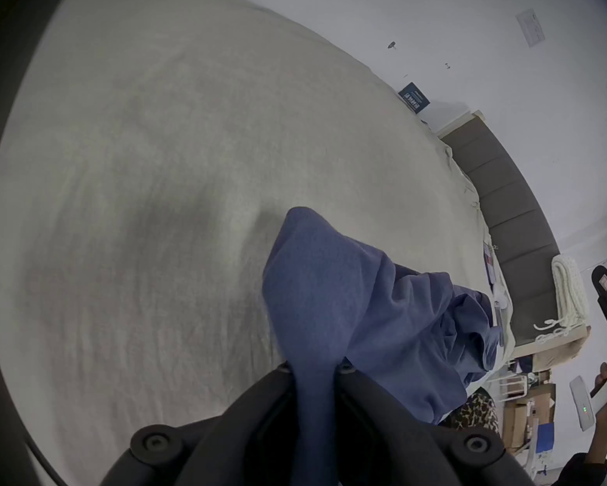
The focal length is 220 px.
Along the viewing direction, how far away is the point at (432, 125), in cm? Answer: ~104.3 cm.
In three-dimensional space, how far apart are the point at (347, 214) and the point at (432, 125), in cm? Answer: ~129.6 cm.
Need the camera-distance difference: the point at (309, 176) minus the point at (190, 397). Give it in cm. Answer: ~11.0 cm.
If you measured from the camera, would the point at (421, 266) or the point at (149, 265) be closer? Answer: The point at (149, 265).
